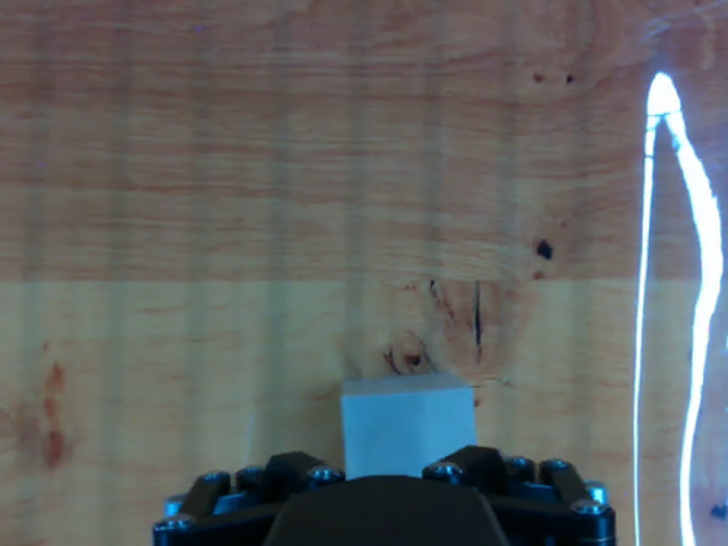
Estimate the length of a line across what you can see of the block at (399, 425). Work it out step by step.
Actual size: about 5.7 cm
Edges: (344, 430), (474, 420)
Size in the image = sqrt((474 - 344)^2 + (430 - 420)^2) = 130 px
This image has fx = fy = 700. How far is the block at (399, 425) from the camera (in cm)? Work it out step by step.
Depth = focal length * actual size / size in the image = 700 * 5.7 / 130 = 30.7 cm
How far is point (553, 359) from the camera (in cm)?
37.3
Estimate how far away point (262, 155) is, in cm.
36.5
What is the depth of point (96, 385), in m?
0.354
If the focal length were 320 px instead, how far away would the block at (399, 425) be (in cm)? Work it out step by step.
Depth = focal length * actual size / size in the image = 320 * 5.7 / 130 = 14.0 cm
